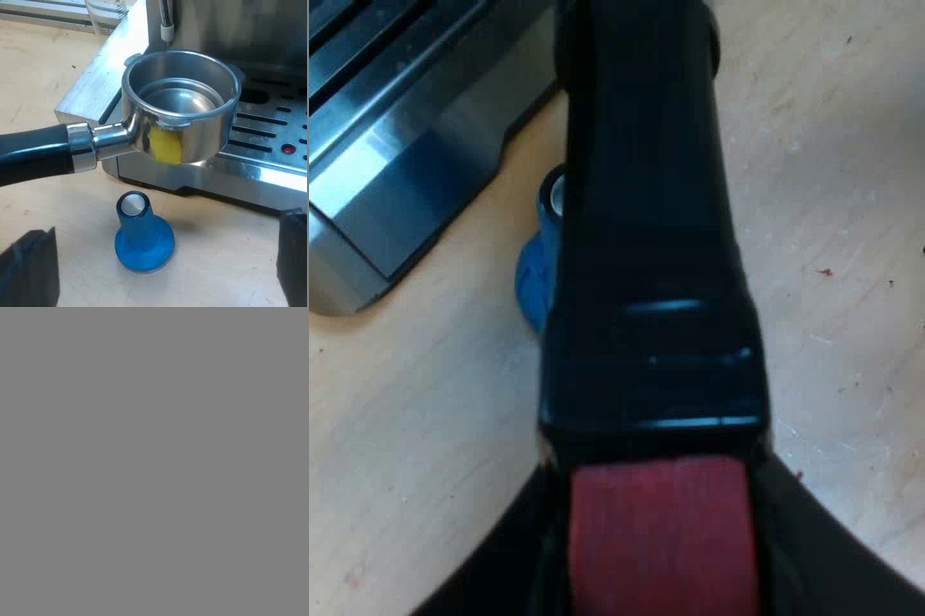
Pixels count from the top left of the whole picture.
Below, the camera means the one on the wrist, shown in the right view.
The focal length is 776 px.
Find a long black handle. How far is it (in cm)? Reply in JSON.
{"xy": [649, 231], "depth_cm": 9.4}
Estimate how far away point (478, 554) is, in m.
0.086
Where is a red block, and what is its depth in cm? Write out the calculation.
Position in the image: (659, 565)
Opposite edges: (568, 535), (754, 535)
Apparent size = 754 - 568 = 186 px
Physical size: about 2.0 cm
Distance from the camera = focal length * physical size / apparent size = 776 * 2.0 / 186 = 8.3 cm
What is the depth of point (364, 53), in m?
0.243
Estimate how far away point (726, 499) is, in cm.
8.6
